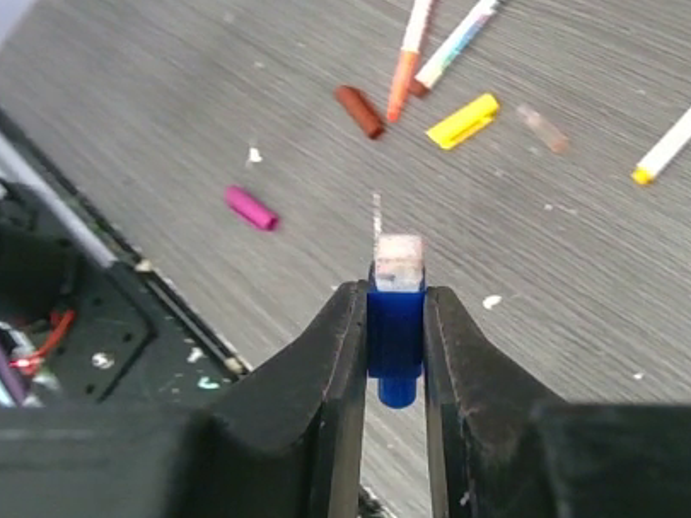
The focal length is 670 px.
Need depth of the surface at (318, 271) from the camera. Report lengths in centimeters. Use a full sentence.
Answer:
The distance between the lens and the surface at (318, 271) is 39.5 cm.
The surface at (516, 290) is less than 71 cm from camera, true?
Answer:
Yes
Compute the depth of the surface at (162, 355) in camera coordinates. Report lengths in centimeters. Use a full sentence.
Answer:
The surface at (162, 355) lies at roughly 43.0 cm from the camera.
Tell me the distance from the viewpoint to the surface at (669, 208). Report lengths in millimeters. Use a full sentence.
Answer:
Seen from the camera, the surface at (669, 208) lies at a depth of 312 mm.
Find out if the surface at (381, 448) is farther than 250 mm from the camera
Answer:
Yes
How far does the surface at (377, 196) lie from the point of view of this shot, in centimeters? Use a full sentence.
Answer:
Relative to the camera, the surface at (377, 196) sits at a depth of 39.0 cm.
